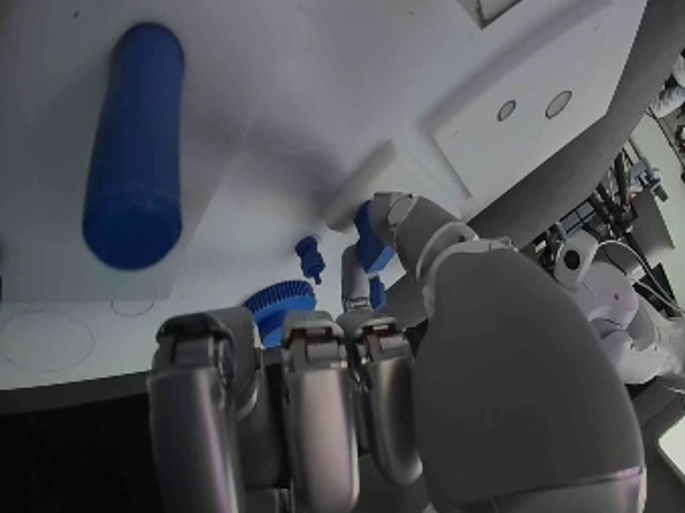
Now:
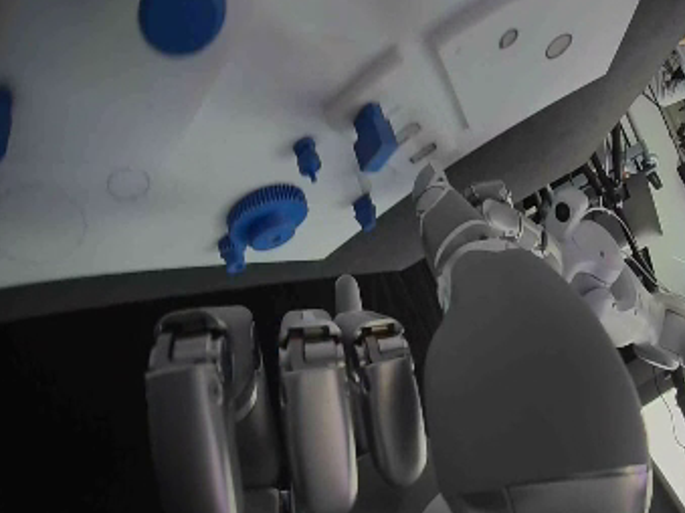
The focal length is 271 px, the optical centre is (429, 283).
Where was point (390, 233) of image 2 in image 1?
[398, 304]
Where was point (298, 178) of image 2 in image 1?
[303, 277]
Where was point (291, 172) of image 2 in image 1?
[296, 273]
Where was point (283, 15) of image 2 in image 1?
[268, 134]
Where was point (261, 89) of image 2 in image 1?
[256, 205]
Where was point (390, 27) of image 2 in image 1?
[383, 123]
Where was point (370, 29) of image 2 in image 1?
[362, 129]
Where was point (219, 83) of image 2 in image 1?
[211, 210]
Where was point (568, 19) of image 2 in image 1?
[566, 75]
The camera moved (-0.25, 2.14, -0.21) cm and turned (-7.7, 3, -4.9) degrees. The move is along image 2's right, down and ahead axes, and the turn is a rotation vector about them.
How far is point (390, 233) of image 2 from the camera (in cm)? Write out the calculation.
Match in image 1: (398, 304)
Lens distortion: too large to triangulate
Depth by eye ≈ 40.2 cm
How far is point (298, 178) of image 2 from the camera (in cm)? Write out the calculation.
Match in image 1: (303, 277)
Lens distortion: too large to triangulate
Depth by eye ≈ 16.5 cm
